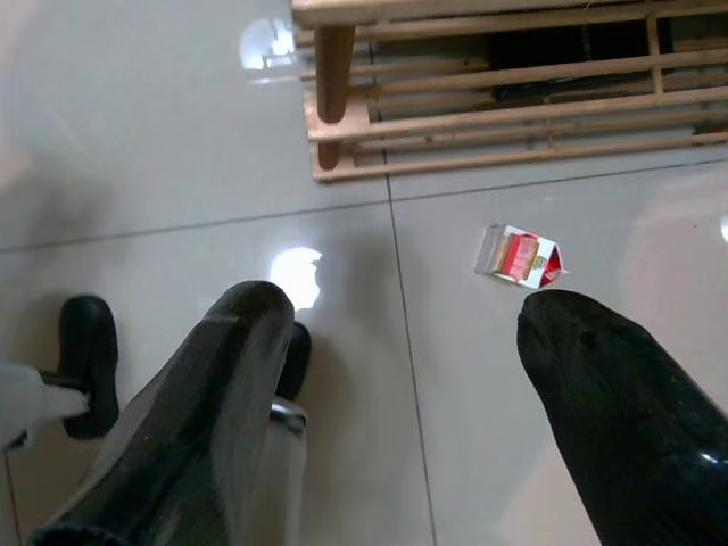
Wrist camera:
Q1. Point (158, 130) vs point (132, 412): is the first one farther from the camera? (Y/N)
A1. Y

Q2. Range to point (81, 425)?
A2. about 617 millimetres

Q3. Need depth of point (325, 40) from the camera.
A3. about 236 millimetres

Q4. How far from the camera would you say point (402, 150) is?
A4. about 648 millimetres

Q5. please estimate depth for point (76, 433)
A5. about 625 millimetres

Q6. Point (362, 224): more than 500 millimetres from the lens or not? (Y/N)
A6. Y

